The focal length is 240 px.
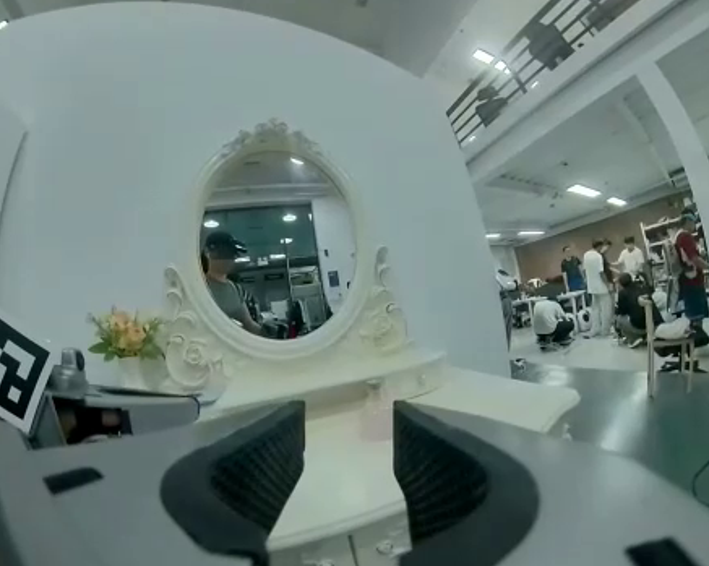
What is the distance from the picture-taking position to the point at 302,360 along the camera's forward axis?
61.2 cm

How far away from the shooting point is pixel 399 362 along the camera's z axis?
23.48 inches

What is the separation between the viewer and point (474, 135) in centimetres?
279.1

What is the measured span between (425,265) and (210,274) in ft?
2.135

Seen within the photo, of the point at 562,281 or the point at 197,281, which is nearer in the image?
the point at 197,281

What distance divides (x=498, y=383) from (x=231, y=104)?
3.639 feet

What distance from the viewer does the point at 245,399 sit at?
1.474 ft

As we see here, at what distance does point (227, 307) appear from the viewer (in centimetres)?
60.2

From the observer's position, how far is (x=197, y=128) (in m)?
0.587

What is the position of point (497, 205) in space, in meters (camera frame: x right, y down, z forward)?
(2.275, -1.240, 3.513)

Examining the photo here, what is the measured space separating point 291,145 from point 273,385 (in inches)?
26.86

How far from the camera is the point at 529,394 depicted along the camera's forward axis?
42.4 centimetres

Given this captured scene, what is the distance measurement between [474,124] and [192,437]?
4.245m

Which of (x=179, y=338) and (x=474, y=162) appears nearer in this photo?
(x=179, y=338)

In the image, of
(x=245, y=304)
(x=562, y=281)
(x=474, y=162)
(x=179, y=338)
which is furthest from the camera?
(x=562, y=281)

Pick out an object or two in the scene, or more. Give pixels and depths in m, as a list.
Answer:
- small container [375, 404]: 0.417 m

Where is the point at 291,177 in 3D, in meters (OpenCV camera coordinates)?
(-0.193, -0.325, 0.704)

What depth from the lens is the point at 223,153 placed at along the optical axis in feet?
1.976
